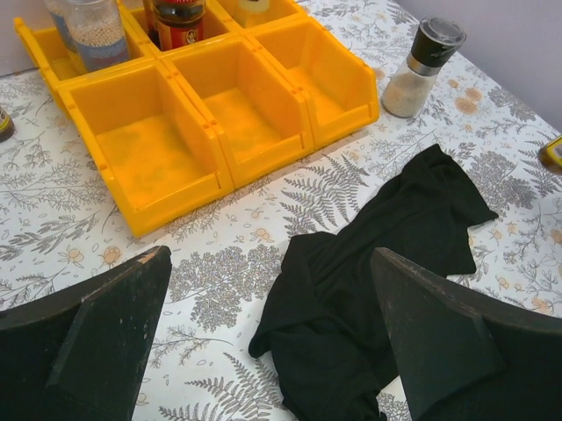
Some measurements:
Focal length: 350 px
Query: How far forward of the tool tip is the black cloth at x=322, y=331, along the tool axis? Answer in mm. Reply in plain English.
Result: For the fingertips to be even with the black cloth, the arm must advance 36mm.
Query: Say whether the arm needs to shift left or right to align with the black cloth. Reply in plain English.
Result: Compared with the jaws, the black cloth is off to the right.
